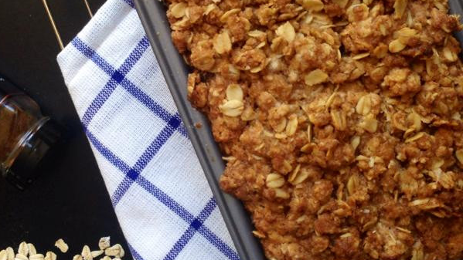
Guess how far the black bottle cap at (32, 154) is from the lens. 492 mm, roughly.
